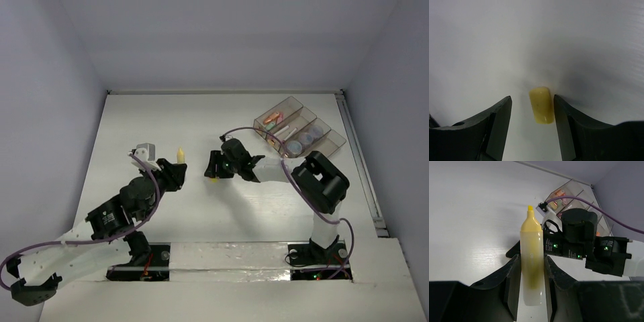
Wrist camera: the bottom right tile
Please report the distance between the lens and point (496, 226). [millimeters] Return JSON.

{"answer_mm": 443}

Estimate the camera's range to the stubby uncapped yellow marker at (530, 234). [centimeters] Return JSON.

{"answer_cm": 12.7}

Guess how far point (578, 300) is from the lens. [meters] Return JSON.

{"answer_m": 0.032}

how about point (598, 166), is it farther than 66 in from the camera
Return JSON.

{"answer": false}

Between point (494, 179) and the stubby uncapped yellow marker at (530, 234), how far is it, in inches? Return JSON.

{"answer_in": 18.9}

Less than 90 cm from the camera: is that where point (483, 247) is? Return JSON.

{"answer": true}

